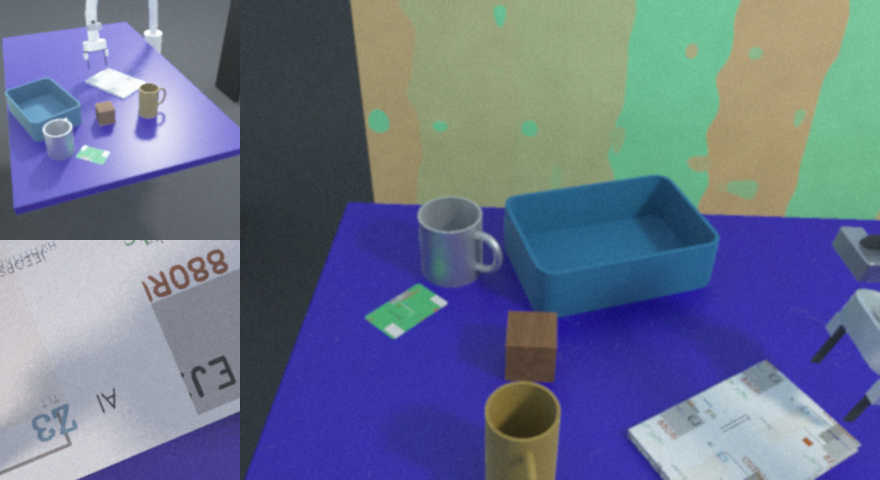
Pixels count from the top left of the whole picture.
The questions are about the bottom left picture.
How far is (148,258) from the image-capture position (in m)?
0.192

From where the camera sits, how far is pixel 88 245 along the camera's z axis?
0.192m

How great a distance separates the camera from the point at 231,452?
196 mm

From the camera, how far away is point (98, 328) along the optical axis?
0.620 feet

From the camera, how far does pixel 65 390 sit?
187 millimetres

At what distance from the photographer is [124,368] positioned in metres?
0.188

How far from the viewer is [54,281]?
0.191 meters

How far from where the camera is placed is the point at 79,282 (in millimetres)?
191
